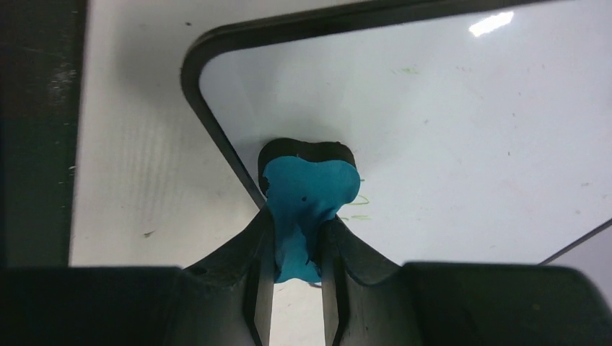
**How far apart are the eraser at 311,189 and the point at 27,161 in real space, point to point? Report lengths in inches. No need to be exact.**
5 inches

**Of the point at 416,205 and the eraser at 311,189, which has the smaller depth?**
the eraser at 311,189

**the depth at the point at 27,161? Report lengths in inches. No need to be exact.**
6 inches

